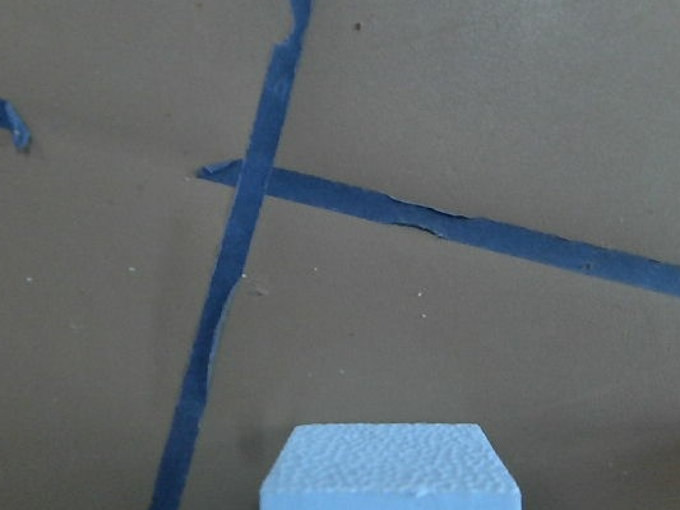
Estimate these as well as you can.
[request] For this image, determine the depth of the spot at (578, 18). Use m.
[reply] 0.192
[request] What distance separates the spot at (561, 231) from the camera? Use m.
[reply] 0.191
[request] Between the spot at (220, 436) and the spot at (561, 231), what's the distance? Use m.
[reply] 0.132
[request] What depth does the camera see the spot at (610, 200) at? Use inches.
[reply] 7.5
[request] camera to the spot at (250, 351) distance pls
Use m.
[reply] 0.198
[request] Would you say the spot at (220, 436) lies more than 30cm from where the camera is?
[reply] no
